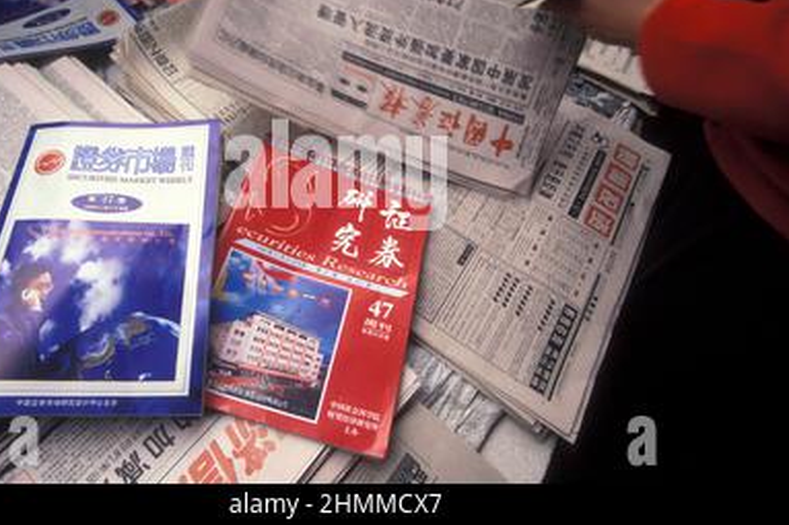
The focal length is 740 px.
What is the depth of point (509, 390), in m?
0.638
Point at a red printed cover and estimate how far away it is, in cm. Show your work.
Position in the image: (314, 303)
Endpoints: (310, 435), (318, 167)
Size in the image = sqrt((318 - 310)**2 + (435 - 167)**2) = 268 px
Physical size ~ 23.3 cm
Depth = focal length * physical size / size in the image = 740 * 23.3 / 268 = 64.3 cm
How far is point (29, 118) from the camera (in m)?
0.738
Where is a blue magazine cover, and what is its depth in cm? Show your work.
Position in the image: (93, 278)
Endpoints: (21, 414), (176, 124)
Size in the image = sqrt((176 - 21)**2 + (414 - 124)**2) = 329 px
Physical size ~ 27.9 cm
Depth = focal length * physical size / size in the image = 740 * 27.9 / 329 = 62.8 cm
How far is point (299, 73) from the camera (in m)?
0.729
